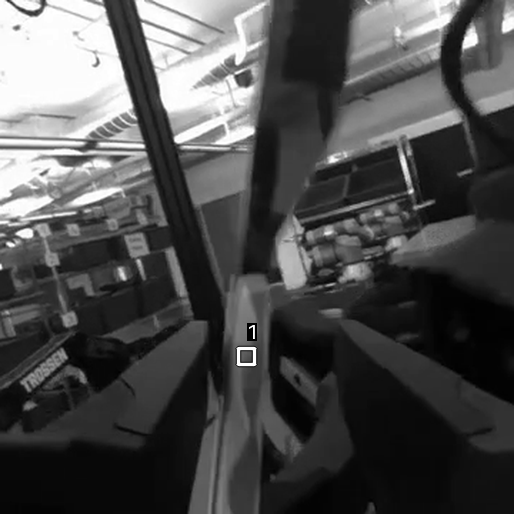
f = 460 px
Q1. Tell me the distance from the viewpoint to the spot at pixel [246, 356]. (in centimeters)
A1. 10.9 cm

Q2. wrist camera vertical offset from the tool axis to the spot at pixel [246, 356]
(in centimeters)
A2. down by 0.4 cm

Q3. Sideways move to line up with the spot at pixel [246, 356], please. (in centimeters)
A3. left by 0.6 cm

